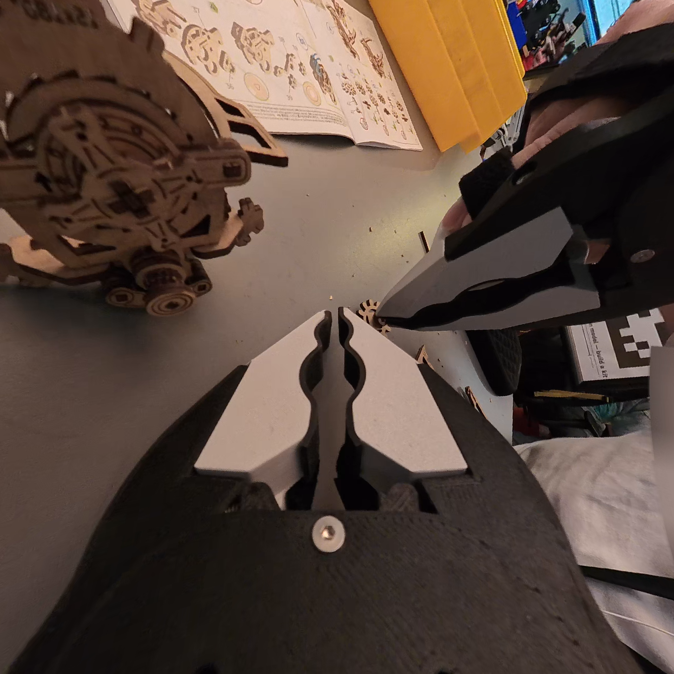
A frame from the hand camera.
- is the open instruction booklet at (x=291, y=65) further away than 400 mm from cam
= No.
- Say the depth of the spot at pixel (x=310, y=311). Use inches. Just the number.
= 6.2
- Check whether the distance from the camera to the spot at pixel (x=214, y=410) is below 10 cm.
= Yes.
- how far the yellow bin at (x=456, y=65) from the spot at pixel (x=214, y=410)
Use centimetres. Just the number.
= 44.2
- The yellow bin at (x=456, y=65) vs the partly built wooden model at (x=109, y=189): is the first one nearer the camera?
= No.
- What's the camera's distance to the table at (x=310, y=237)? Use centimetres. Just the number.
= 17.0
